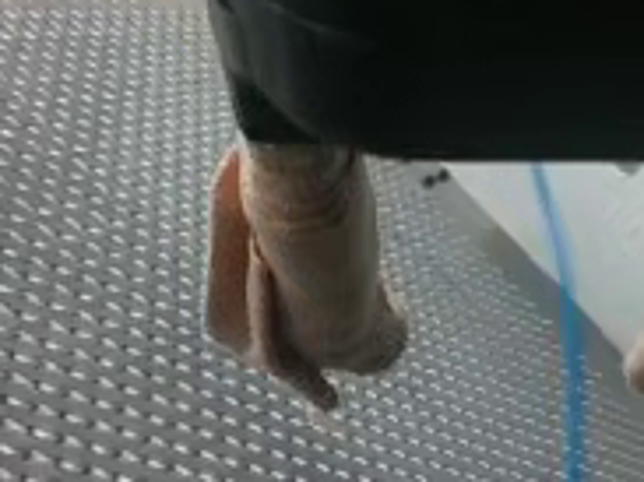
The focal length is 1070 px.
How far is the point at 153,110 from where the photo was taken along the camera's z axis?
2.544 feet

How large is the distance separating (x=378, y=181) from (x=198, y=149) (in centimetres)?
17.5

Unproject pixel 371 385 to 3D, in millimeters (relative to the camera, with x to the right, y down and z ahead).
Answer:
(31, 93, 686)

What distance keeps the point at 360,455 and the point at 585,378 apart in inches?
11.11

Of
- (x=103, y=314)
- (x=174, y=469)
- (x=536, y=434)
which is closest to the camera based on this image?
(x=174, y=469)

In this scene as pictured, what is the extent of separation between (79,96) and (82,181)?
0.287 ft

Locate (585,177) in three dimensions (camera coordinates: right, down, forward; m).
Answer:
(0.336, -0.082, 1.339)

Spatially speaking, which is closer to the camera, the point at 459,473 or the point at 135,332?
the point at 135,332

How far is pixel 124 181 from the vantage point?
69.9cm

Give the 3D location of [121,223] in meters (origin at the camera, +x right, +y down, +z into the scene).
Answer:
(-0.120, -0.010, 0.667)

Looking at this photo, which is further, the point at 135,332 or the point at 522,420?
the point at 522,420

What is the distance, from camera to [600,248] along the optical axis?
1346 mm

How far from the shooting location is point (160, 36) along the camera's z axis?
0.85 meters

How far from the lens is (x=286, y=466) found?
59.4 cm

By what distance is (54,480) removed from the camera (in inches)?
20.07

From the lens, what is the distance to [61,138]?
69.4 centimetres

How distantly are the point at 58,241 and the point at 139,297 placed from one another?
0.177 ft

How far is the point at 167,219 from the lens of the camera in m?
0.69

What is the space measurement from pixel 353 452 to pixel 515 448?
0.15 metres

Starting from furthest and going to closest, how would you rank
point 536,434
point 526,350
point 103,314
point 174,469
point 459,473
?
1. point 526,350
2. point 536,434
3. point 459,473
4. point 103,314
5. point 174,469

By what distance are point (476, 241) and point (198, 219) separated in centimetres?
28.8

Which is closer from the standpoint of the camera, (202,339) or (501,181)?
(202,339)

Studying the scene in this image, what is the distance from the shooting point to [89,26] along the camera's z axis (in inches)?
31.83
